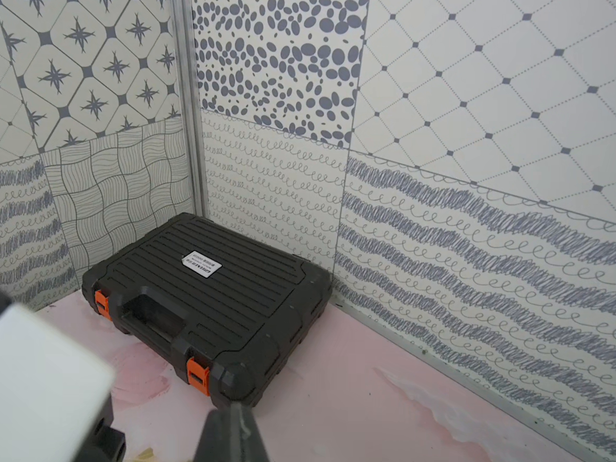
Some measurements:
Say the depth of pixel column 283, row 24. Measure in cm. Round it. Digits only.
=> 57
Depth reading at pixel column 460, row 262 in cm? Round it. Digits only.
=> 54
How far into the scene is pixel column 145, row 359, counting from the camera in cm? Round it. Digits only.
=> 53
Using depth, how far is pixel column 119, row 157 from pixel column 460, row 262 in cm? Round it. Digits only.
=> 63
depth check: pixel column 20, row 424 vs pixel column 334, row 326, which is farther
=> pixel column 334, row 326
From the camera's point of view, is pixel column 28, row 9 or pixel column 119, row 157 farther away?
=> pixel column 119, row 157
Please compute the straight-line distance between pixel column 334, row 326 and pixel column 145, row 359. Measure in cm. Round it. Digits only.
=> 32
